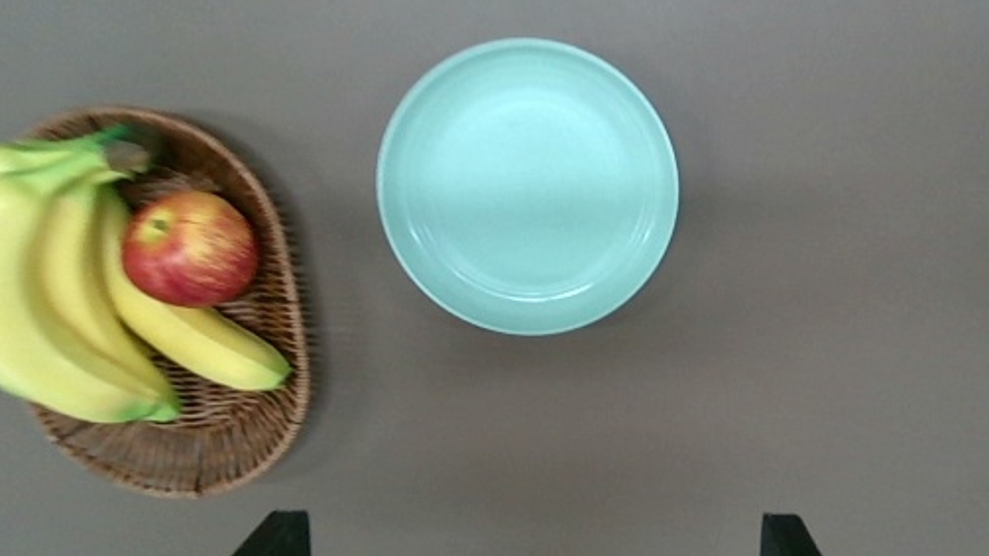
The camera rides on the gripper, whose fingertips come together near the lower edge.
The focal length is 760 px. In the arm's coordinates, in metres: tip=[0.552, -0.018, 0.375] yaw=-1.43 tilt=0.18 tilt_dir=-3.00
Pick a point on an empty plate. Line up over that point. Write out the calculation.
Empty plate: pixel (529, 185)
Where the gripper would land: (570, 190)
Error right in the image ≈ -0.028 m
Error up in the image ≈ 0.004 m
Image right, in the arm's axes = (cos(yaw), sin(yaw)) = (cos(-1.43), sin(-1.43)) = (0.140, -0.990)
Image up, in the arm's axes = (-sin(yaw), cos(yaw)) = (0.990, 0.140)
Move = error right × image right + error up × image up = -0.028 × (0.140, -0.990) + 0.004 × (0.990, 0.140) = (0.000, 0.028) m
New position = tip + move = (0.552, -0.018) + (0.000, 0.028) = (0.552, 0.010) m
Distance to move = √(0.000² + 0.028²) = 0.028 m
Lined up before moving (within 0.02 m)? 0.028 ≥ 0.02, so no
